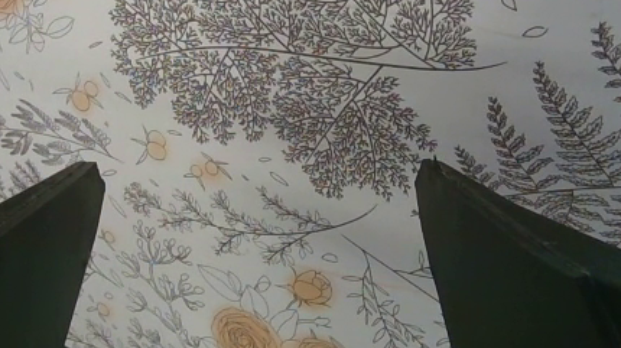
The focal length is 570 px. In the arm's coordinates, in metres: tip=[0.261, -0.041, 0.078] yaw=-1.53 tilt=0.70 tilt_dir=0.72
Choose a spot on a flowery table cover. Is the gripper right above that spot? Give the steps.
Flowery table cover: pixel (292, 36)
Where the gripper would land: (348, 96)
Gap right in the picture ≈ -0.022 m
Gap up in the picture ≈ 0.019 m
Picture right, in the arm's axes = (cos(yaw), sin(yaw)) = (cos(-1.53), sin(-1.53)) = (0.041, -0.999)
Picture up, in the arm's axes = (-sin(yaw), cos(yaw)) = (0.999, 0.041)
Move = gap right * picture right + gap up * picture up = -0.022 * (0.041, -0.999) + 0.019 * (0.999, 0.041) = (0.018, 0.023) m
Goal = tip + move = (0.261, -0.041) + (0.018, 0.023) = (0.279, -0.018) m
Length of the move = sqrt(0.018^2 + 0.023^2) = 0.029 m
Lined up (within 0.02 m)? 0.029 >= 0.02, so no
